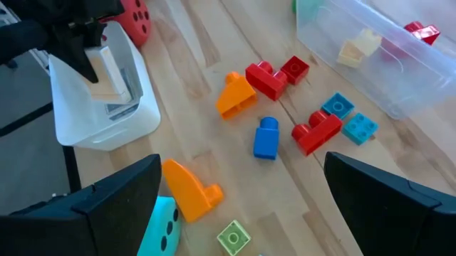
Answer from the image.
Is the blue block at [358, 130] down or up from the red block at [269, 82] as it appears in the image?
down
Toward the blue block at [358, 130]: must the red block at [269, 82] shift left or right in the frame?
right
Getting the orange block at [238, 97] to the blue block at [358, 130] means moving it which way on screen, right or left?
right
